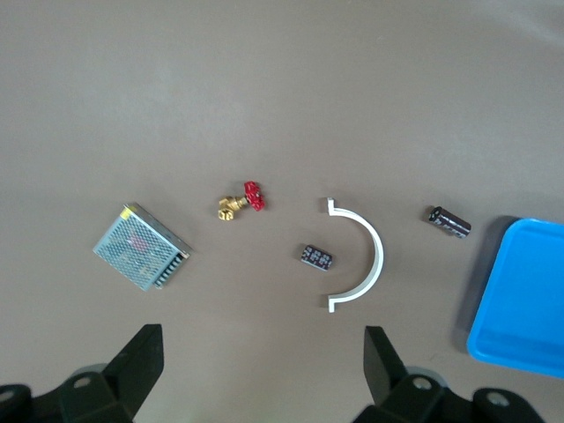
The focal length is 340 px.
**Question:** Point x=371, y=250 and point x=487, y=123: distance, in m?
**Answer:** 0.281 m.

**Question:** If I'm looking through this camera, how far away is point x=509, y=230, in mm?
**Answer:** 552 mm.

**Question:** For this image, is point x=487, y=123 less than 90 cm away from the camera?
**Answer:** Yes.

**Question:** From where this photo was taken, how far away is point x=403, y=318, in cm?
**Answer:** 61.9 cm.

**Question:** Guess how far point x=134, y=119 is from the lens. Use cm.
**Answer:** 56.1 cm.

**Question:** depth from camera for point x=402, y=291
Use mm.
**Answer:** 609 mm.

